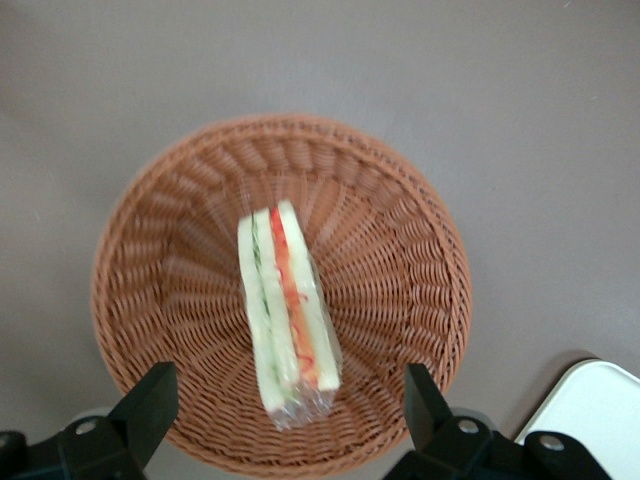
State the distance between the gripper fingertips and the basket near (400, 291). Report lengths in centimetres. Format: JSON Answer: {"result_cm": 19.0}
